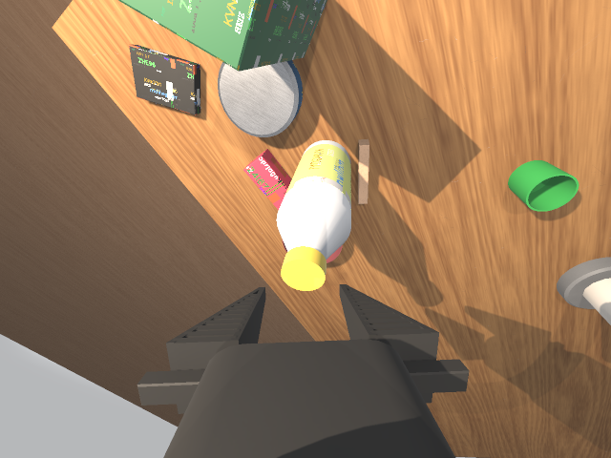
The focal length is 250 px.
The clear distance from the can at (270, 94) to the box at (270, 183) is 2.3 cm.
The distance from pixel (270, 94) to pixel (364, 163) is 12.5 cm.
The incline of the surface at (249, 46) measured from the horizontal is 89 degrees.
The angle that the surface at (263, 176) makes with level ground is 0 degrees.
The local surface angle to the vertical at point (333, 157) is 0 degrees.
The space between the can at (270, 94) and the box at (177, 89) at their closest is 3.3 cm.
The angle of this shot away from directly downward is 37 degrees.
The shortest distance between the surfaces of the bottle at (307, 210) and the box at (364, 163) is 0.9 cm.
